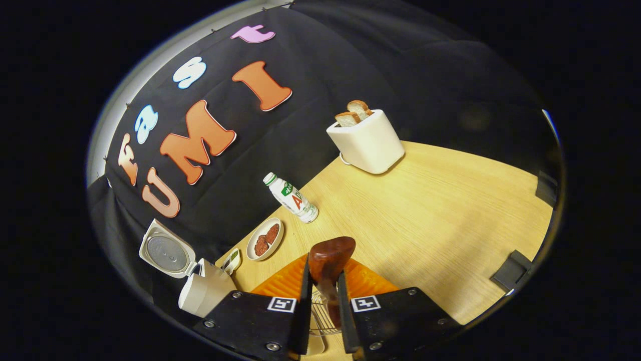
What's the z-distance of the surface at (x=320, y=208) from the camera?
Roughly 470mm.

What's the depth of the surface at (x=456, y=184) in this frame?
Around 225mm.

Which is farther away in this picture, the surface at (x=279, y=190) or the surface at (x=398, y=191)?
The surface at (x=279, y=190).

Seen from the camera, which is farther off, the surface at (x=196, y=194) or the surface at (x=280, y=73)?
the surface at (x=196, y=194)

